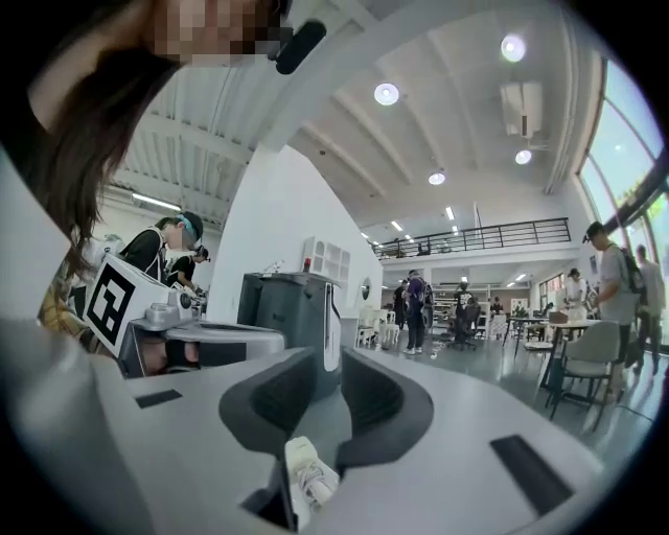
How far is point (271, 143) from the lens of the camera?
4.322ft

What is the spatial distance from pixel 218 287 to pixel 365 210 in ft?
24.422

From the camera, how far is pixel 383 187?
6.547 metres

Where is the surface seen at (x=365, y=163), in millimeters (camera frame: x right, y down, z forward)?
(1305, -4161, 5393)

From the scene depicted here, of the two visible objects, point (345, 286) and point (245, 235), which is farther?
point (345, 286)

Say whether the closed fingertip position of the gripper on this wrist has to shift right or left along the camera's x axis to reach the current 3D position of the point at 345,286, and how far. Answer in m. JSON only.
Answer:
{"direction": "right", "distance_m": 0.269}

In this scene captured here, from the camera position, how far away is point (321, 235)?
2.892m

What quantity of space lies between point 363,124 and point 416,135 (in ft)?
5.798

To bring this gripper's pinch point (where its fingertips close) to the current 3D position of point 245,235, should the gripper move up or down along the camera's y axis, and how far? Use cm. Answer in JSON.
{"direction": "up", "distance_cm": 35.8}

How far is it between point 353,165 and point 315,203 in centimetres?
379.9

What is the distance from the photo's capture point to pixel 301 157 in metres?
2.722

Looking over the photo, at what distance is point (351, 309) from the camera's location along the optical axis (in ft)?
8.617

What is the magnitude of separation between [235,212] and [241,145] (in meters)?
1.140

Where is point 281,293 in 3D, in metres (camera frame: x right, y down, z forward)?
(-0.370, 0.167, 1.136)

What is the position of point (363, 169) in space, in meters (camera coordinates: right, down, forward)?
(1.260, -4.034, 5.641)

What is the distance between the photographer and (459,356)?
2.231m

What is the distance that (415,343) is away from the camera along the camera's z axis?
2695 mm

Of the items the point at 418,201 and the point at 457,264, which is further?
the point at 418,201

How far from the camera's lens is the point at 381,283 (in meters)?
4.433

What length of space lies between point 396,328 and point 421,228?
6192 millimetres

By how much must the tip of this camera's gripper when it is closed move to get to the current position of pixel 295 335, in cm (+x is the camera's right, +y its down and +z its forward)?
(-24.2, 39.5, 91.8)

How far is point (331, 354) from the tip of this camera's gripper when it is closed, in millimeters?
1323

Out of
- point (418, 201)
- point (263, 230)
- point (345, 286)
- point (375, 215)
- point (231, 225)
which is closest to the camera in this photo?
point (231, 225)

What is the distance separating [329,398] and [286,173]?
123.11 inches

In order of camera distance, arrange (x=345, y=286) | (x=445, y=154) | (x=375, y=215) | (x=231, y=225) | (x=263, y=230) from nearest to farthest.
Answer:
(x=231, y=225) → (x=263, y=230) → (x=345, y=286) → (x=445, y=154) → (x=375, y=215)

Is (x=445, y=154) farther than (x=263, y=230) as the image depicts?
Yes

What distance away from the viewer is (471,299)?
105.30 inches
